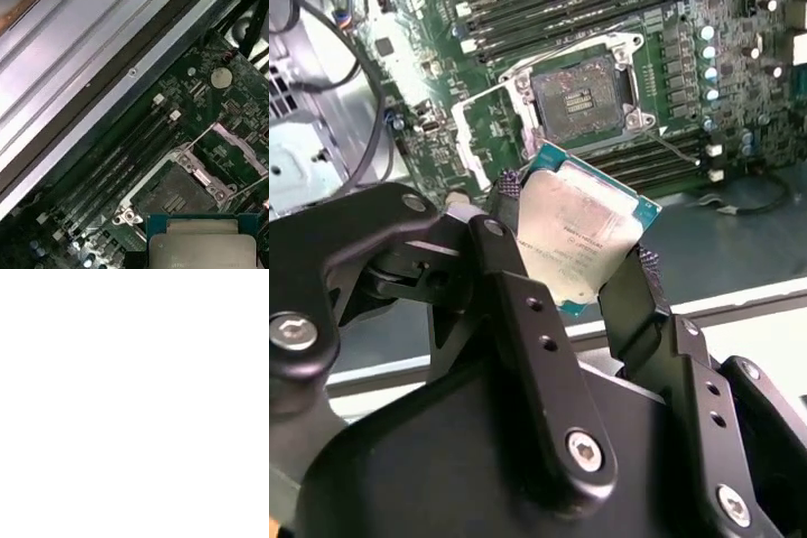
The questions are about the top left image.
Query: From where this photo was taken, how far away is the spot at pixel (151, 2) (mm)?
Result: Somewhere near 381 mm.
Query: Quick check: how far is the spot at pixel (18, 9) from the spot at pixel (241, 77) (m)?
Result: Straight line: 0.224 m.
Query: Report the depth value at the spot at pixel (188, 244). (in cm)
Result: Approximately 15.3 cm.
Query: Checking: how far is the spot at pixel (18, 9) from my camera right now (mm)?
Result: It's about 382 mm away.
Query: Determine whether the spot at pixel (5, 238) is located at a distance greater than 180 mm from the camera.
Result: yep
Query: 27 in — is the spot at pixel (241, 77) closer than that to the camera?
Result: yep
